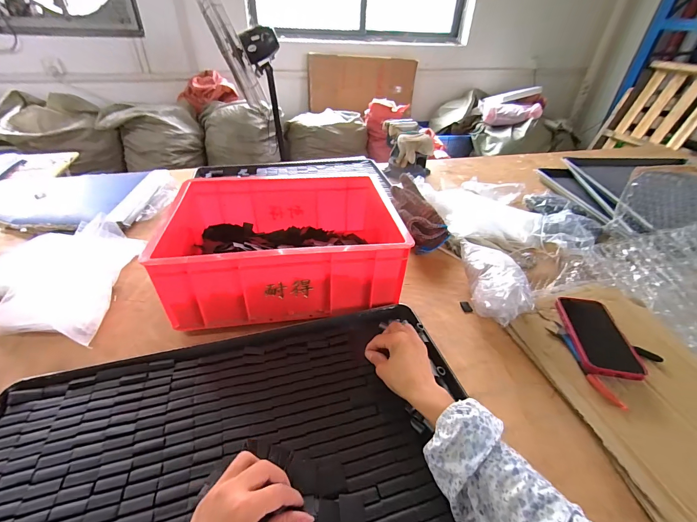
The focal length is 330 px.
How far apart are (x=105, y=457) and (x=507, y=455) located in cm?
44.7

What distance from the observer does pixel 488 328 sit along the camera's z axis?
574mm

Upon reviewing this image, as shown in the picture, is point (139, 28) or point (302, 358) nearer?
point (302, 358)

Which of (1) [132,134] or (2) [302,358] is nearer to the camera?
(2) [302,358]

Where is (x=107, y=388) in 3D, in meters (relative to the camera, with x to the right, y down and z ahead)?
(-0.332, 0.177, 0.447)

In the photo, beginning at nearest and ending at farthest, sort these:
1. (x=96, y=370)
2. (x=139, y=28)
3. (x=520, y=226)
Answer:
1. (x=96, y=370)
2. (x=520, y=226)
3. (x=139, y=28)

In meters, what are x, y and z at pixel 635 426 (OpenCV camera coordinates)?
(0.385, 0.222, 0.434)

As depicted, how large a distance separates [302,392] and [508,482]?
261mm

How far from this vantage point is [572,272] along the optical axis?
717 millimetres

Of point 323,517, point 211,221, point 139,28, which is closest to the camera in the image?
point 323,517

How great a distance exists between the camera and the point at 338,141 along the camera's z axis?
2.330 m

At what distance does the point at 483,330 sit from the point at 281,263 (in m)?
0.365

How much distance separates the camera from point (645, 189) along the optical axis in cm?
69.8

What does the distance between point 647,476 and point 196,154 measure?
251.3cm

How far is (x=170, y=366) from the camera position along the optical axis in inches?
18.71

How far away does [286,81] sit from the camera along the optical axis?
2498mm

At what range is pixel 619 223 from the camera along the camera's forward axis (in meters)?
0.771

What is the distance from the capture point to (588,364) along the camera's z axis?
48.2 centimetres

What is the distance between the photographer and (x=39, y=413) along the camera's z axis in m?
0.415

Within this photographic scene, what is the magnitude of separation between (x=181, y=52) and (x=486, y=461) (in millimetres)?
2837

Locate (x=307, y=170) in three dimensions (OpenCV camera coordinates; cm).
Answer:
(-13.8, -30.2, 109.6)

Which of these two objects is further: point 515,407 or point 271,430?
point 515,407

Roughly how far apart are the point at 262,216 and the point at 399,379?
1.624 ft
